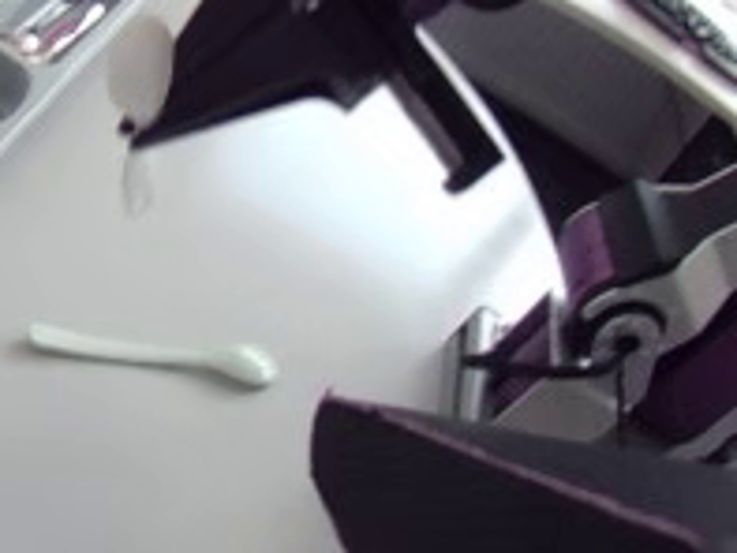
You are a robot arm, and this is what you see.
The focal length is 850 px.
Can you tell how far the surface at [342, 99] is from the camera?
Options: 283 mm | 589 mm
283 mm
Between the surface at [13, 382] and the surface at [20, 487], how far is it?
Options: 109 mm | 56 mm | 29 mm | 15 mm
56 mm
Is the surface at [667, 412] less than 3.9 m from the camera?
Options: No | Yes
Yes
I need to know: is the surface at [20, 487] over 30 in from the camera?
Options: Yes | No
No
